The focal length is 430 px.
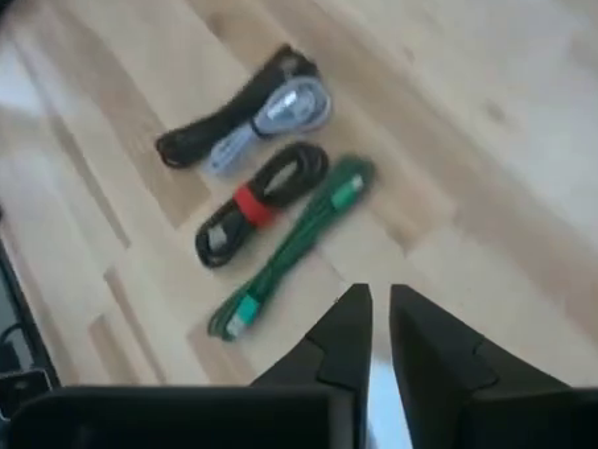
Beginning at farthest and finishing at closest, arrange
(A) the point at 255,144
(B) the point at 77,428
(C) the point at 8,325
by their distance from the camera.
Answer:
(C) the point at 8,325, (A) the point at 255,144, (B) the point at 77,428

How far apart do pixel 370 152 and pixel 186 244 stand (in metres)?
0.17

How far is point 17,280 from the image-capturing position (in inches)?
18.46

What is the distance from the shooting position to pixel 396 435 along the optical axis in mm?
256

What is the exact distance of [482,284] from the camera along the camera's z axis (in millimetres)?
248

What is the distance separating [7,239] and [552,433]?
1.841ft

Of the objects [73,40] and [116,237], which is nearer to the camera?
[116,237]

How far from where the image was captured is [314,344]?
2.83 inches

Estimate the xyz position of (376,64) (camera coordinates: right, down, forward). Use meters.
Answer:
(0.057, -0.116, 0.304)

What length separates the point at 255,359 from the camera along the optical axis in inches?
12.48

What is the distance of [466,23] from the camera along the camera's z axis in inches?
10.86

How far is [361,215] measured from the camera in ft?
0.96

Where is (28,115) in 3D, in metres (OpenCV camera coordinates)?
(-0.298, -0.121, 0.505)

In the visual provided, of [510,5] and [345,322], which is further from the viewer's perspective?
[510,5]

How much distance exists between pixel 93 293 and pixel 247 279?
171 mm

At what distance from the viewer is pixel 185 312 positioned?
13.97 inches

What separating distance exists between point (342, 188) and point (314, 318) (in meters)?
0.09

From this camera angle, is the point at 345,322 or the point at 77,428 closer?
the point at 77,428

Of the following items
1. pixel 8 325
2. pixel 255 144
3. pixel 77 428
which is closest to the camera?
pixel 77 428

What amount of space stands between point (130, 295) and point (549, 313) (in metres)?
0.33

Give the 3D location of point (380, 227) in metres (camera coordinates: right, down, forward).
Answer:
(0.056, 0.002, 0.285)

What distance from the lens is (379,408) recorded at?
0.26 m

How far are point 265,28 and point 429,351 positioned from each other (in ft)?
1.13
